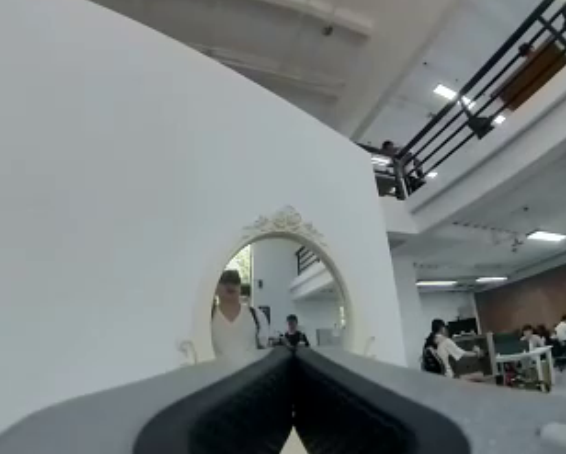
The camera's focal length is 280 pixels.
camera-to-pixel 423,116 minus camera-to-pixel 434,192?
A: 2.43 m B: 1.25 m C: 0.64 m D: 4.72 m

A

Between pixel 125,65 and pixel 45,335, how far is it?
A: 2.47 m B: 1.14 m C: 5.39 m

B

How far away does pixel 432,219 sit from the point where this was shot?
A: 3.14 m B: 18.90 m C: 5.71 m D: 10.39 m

A

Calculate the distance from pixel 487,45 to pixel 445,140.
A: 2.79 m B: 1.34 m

A

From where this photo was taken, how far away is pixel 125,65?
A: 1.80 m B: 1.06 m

B

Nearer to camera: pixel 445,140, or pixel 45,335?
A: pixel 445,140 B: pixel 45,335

B

